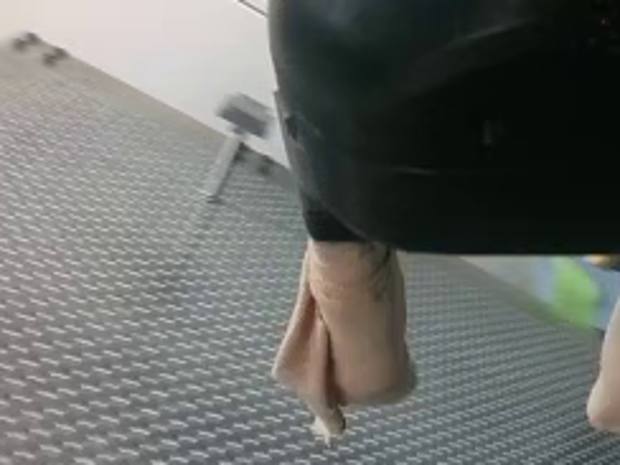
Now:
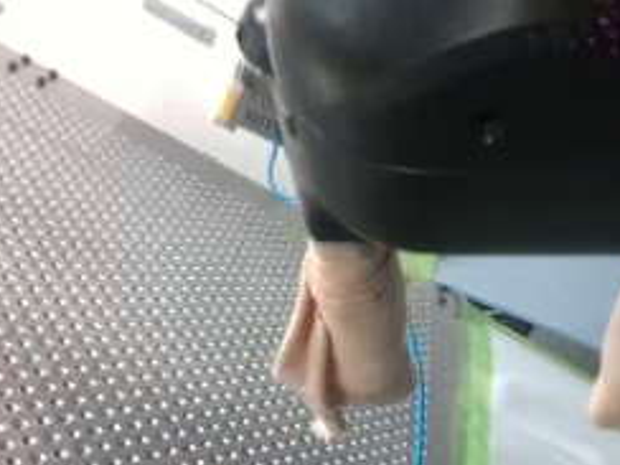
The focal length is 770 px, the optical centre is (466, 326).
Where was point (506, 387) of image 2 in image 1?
out of view
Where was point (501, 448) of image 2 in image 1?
out of view
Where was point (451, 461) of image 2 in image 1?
out of view
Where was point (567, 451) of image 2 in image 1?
out of view
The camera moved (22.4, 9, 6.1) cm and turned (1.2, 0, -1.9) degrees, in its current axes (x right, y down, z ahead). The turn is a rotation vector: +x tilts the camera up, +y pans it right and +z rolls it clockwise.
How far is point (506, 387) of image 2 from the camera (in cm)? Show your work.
Same point in image 1: out of view, so can't triangulate
Estimated depth ≈ 90.7 cm
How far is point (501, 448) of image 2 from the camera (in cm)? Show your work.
Same point in image 1: out of view, so can't triangulate
Estimated depth ≈ 80.2 cm
